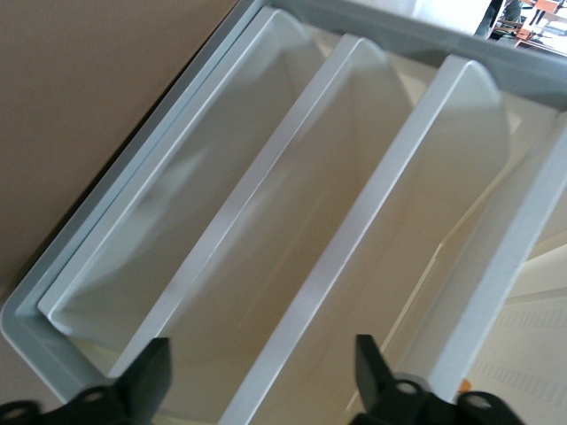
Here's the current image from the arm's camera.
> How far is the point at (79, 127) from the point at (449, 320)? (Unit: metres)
0.219
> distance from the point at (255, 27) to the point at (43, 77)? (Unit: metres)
0.129
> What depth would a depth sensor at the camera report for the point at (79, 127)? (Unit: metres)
0.190
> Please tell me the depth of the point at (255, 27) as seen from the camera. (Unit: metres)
0.226
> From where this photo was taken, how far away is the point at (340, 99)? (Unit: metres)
0.220
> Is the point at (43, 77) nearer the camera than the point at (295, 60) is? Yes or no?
Yes.
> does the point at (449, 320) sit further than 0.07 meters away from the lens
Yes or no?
Yes.
